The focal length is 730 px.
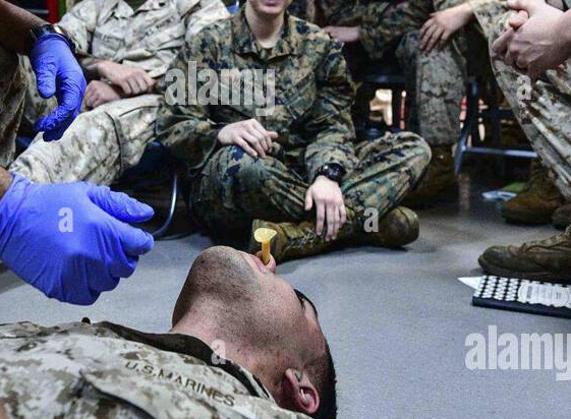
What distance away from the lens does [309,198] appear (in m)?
2.60

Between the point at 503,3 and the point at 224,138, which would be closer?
the point at 224,138

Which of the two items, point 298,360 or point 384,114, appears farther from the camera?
point 384,114

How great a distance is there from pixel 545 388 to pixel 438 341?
297 mm

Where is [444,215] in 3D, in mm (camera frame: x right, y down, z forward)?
(700, 16, 3371)

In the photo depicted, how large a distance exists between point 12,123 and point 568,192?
1.71 meters

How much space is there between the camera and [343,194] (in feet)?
8.90

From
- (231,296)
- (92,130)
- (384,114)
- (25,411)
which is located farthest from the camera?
(384,114)

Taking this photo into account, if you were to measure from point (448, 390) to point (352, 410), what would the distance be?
0.23 m

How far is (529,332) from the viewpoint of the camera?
192cm

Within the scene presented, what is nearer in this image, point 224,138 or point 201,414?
point 201,414

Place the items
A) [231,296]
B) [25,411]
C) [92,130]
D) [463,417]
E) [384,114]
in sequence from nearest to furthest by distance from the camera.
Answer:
[25,411]
[231,296]
[463,417]
[92,130]
[384,114]

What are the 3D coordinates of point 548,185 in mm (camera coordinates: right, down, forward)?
(1101, -111, 3221)

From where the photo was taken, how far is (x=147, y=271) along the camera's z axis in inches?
91.9

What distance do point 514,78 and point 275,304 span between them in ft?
5.48

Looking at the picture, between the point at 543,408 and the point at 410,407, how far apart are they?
0.26m

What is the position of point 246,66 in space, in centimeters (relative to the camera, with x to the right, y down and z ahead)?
(-15, -57, 286)

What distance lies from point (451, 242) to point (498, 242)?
0.59 feet

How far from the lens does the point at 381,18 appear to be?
378 centimetres

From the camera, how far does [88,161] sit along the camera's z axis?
8.29 ft

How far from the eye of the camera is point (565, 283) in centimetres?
235

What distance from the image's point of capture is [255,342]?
3.94ft

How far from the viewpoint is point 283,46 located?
288cm
